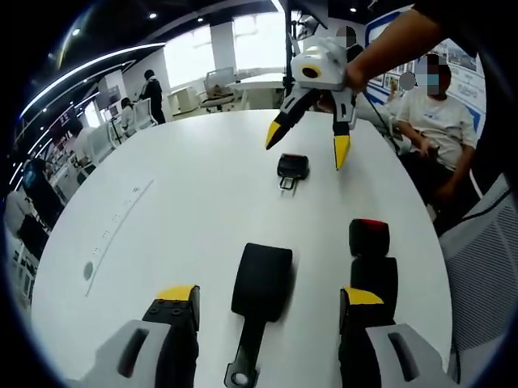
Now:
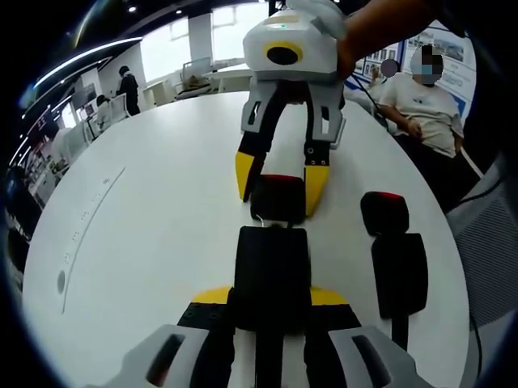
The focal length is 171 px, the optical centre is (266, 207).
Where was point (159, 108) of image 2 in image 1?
[186, 120]
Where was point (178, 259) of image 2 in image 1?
[198, 261]
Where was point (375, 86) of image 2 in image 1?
[393, 100]
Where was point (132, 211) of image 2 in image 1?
[161, 220]
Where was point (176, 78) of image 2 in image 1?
[200, 86]
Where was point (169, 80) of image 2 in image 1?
[193, 87]
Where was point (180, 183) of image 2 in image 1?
[202, 200]
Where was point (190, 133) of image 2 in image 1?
[212, 153]
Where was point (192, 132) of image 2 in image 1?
[214, 153]
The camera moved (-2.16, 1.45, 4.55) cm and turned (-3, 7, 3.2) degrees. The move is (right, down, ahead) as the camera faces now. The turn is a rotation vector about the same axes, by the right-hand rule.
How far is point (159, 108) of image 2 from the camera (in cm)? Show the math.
In image 1: (186, 120)
Lens distortion: too large to triangulate
Estimated depth ≈ 49.4 cm
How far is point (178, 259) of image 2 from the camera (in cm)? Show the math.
In image 1: (198, 261)
Lens distortion: too large to triangulate
Estimated depth ≈ 13.9 cm
